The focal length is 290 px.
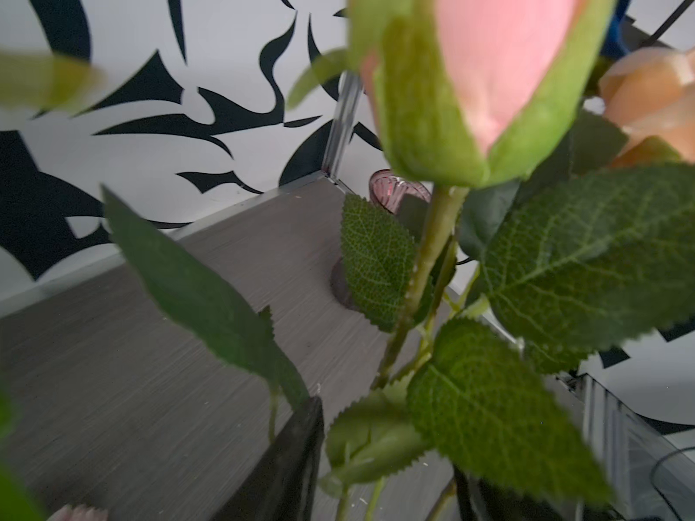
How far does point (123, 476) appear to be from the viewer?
0.330 metres

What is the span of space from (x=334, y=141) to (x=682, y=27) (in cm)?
58.7

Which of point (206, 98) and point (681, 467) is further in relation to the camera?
point (681, 467)

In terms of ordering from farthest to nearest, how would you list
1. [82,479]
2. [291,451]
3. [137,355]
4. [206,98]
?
[206,98] > [137,355] > [82,479] > [291,451]

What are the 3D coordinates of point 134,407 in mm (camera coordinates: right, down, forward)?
(-234, 153, 365)

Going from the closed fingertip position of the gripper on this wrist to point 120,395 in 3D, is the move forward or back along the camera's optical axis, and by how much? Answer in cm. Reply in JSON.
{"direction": "forward", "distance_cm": 27.4}

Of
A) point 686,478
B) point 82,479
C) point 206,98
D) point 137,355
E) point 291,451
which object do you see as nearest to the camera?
point 291,451

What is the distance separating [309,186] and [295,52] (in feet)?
0.807

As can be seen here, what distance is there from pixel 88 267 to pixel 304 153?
1.342 feet

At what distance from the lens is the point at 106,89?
0.348 metres

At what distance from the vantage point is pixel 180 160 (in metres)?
0.462

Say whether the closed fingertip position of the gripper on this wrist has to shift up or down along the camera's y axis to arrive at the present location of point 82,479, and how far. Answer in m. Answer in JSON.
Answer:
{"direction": "down", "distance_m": 0.148}

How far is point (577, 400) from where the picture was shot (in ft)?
1.714

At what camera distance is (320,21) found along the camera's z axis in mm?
476

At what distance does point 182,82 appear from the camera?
397 millimetres

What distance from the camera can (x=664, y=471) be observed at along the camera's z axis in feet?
1.556

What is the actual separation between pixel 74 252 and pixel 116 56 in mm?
248

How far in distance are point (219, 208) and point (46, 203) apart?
0.228 metres

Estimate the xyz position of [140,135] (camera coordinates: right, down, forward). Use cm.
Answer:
(-25.9, -15.0, 40.2)

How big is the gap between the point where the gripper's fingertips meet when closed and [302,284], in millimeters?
430

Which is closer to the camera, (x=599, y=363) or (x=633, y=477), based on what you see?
(x=633, y=477)

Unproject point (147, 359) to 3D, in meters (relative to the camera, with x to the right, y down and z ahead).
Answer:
(-0.241, 0.112, 0.396)

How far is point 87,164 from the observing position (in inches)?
15.04

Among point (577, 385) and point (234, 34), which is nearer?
point (234, 34)

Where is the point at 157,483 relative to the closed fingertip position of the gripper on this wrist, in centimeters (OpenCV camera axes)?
(-20.1, 16.4, 23.7)

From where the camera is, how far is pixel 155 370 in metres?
0.391

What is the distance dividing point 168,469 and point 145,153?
1.172 feet
